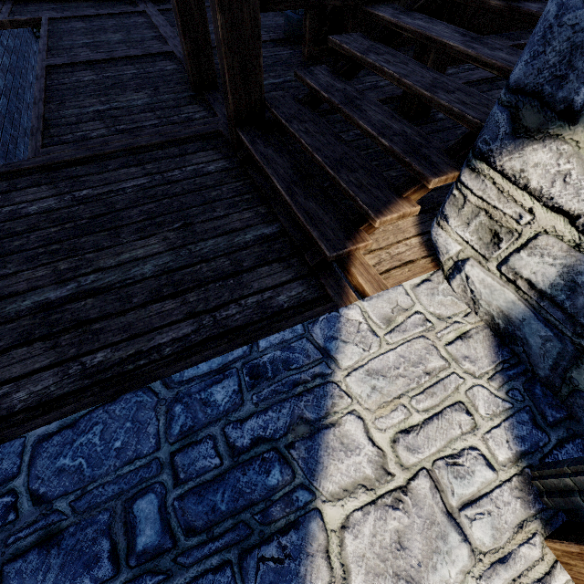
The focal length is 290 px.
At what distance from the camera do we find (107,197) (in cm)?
272

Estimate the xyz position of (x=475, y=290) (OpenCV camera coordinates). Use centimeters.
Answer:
(121, -1, 192)

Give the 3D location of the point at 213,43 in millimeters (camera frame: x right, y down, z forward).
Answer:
(-1429, -4554, 5348)

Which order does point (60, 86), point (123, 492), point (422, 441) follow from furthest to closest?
point (60, 86) → point (422, 441) → point (123, 492)

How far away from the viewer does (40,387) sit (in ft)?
5.56

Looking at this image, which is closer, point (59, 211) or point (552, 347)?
point (552, 347)

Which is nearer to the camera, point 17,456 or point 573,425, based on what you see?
point 17,456

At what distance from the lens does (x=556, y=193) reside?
1336 millimetres

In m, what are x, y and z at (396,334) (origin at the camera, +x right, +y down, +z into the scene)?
(0.68, 0.28, 1.90)

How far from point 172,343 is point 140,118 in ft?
10.8

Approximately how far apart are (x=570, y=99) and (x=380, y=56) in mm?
1730

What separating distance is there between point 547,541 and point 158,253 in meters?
2.79

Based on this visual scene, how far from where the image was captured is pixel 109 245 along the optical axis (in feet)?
7.79

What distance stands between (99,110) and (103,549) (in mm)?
4575

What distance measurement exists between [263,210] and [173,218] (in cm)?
79

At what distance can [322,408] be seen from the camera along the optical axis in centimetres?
162

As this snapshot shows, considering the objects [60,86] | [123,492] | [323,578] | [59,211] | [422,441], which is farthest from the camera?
[60,86]

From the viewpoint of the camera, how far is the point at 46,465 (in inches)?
56.5

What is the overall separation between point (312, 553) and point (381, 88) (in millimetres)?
5245

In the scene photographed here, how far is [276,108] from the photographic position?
274 cm

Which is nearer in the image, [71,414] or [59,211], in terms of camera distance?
[71,414]

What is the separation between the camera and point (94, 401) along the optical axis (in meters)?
1.62

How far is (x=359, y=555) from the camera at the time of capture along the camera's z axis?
1.26m
